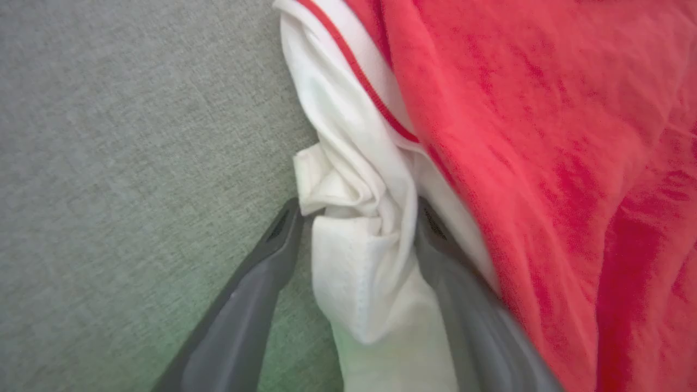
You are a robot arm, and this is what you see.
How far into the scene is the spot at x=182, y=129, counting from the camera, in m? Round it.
0.09 m
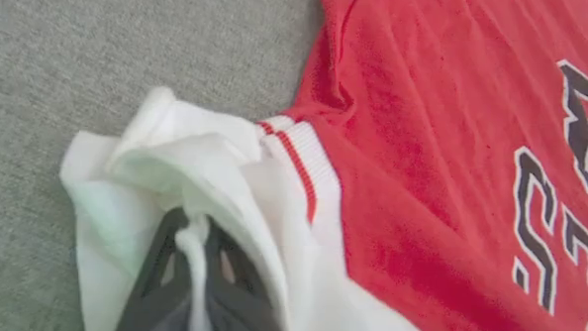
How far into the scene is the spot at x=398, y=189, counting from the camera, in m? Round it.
0.15 m
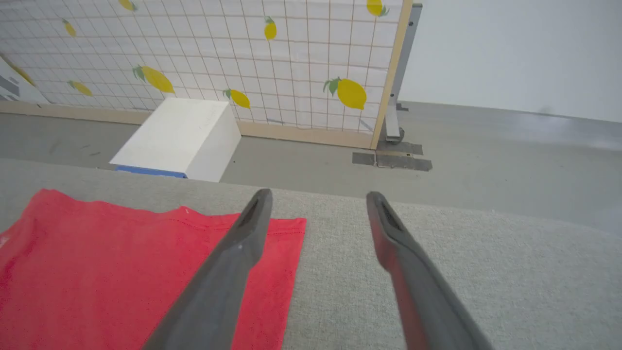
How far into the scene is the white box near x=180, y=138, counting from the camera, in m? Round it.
0.65 m
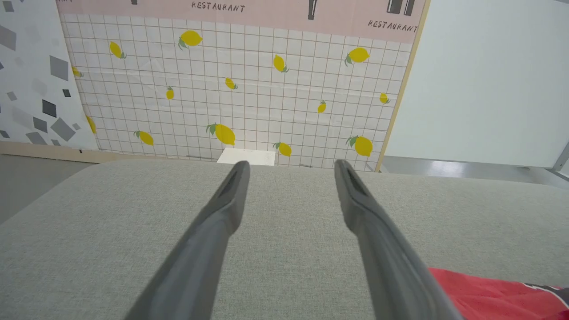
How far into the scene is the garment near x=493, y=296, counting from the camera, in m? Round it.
0.20 m
